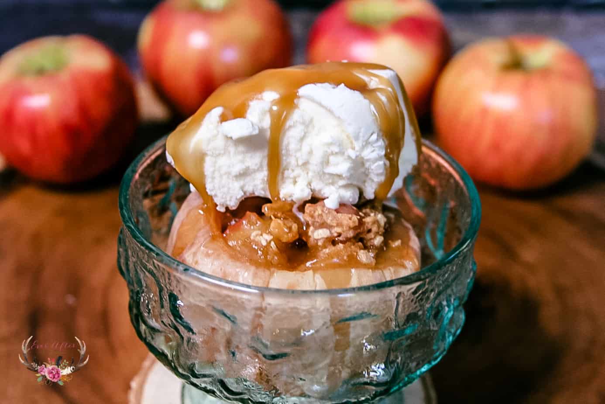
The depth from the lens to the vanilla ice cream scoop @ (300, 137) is 0.25m.
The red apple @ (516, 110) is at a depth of 0.39m.
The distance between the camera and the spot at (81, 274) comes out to 0.34m.
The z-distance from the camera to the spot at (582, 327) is 0.33m.
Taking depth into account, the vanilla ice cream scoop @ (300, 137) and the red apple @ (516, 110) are 0.18m apart.
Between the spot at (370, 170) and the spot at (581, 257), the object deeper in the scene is the spot at (581, 257).
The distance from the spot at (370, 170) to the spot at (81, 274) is 0.14m.
